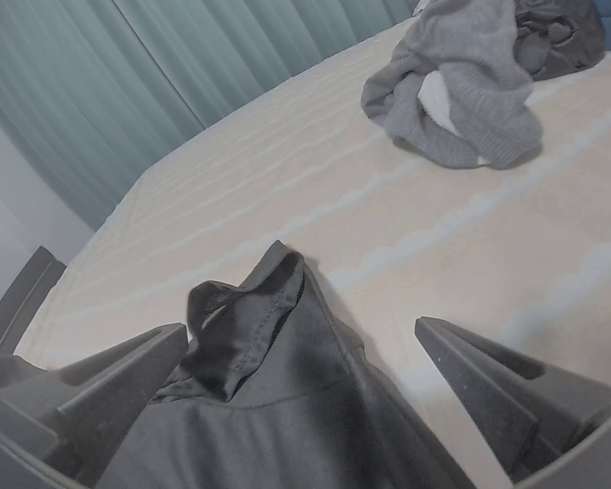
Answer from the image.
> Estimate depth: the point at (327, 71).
0.648 m
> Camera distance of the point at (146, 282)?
0.311 m
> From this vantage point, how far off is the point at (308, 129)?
0.373 m
